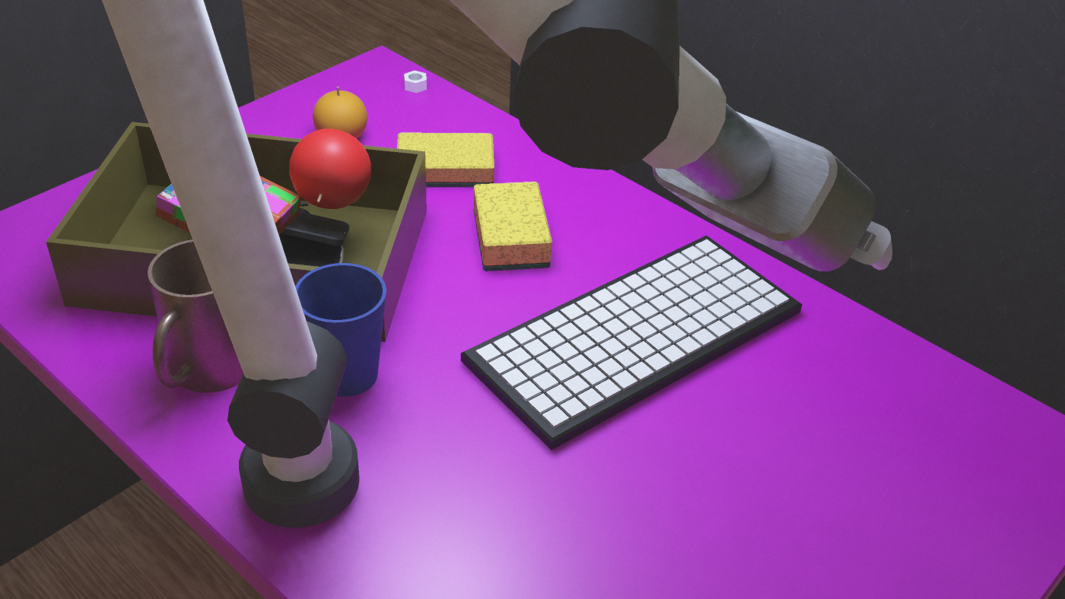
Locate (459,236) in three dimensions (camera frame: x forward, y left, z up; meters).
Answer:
(1.184, 0.073, 0.064)

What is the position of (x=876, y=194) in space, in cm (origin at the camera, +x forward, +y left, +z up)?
(136.4, -40.0, 12.2)

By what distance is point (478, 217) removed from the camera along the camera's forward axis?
3.825ft

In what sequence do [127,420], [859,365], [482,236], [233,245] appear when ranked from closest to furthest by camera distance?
[233,245], [127,420], [859,365], [482,236]

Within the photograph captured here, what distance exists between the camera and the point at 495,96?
9.867ft

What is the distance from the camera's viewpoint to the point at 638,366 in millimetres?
1025

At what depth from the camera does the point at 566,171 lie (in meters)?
1.279

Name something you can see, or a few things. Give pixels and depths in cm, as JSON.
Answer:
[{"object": "mug", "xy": [189, 324], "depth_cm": 95.3}, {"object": "nut", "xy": [415, 81], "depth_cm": 138.4}]

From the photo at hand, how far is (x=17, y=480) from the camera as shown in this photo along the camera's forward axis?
1800 mm

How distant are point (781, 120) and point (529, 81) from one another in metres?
0.977

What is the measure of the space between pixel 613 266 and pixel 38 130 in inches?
33.21

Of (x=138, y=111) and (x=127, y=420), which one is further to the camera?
(x=138, y=111)

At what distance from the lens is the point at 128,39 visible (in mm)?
655

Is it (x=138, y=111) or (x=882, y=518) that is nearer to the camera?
(x=882, y=518)

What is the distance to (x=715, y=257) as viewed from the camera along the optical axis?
3.763ft

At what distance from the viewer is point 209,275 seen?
0.769 m

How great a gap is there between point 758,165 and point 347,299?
1.633 ft

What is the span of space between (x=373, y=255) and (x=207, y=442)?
27.2 cm
